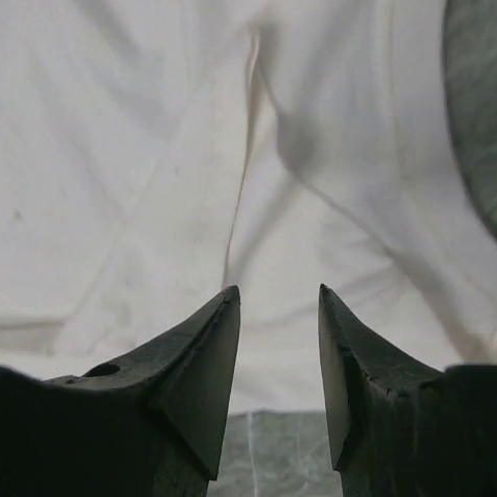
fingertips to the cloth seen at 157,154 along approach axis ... 95 mm
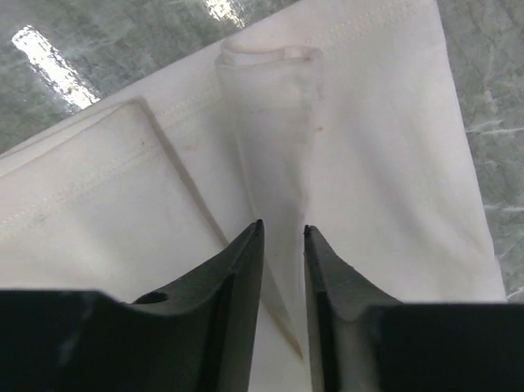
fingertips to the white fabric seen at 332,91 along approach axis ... 54 mm
